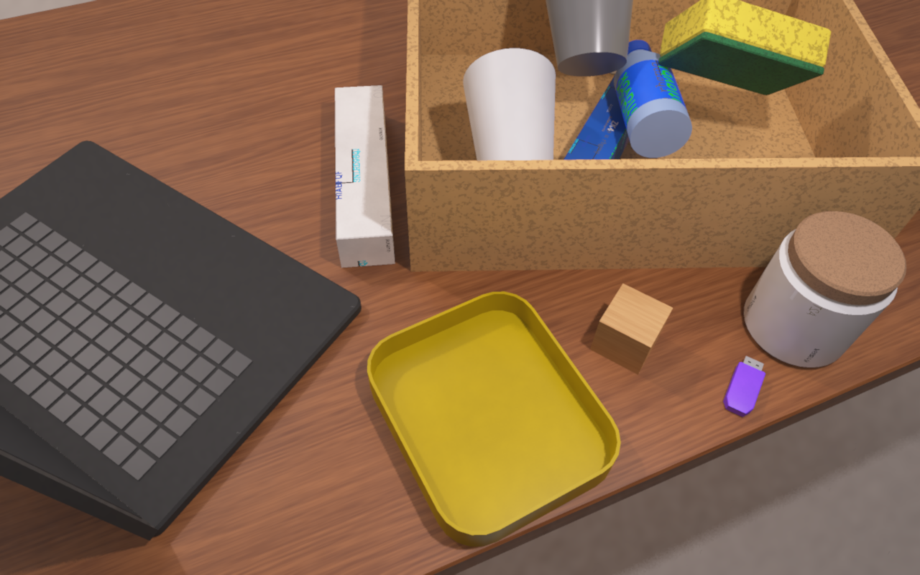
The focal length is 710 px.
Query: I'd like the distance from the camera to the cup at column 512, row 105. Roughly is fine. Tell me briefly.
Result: Depth: 0.56 m.
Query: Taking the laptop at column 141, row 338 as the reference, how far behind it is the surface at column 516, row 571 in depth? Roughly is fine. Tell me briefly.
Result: 0.56 m.
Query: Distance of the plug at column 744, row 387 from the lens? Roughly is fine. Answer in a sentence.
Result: The depth is 0.53 m.
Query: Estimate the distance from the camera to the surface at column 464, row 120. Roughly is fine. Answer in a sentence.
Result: It's about 0.70 m away.
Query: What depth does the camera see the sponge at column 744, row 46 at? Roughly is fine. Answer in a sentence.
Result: The depth is 0.55 m.
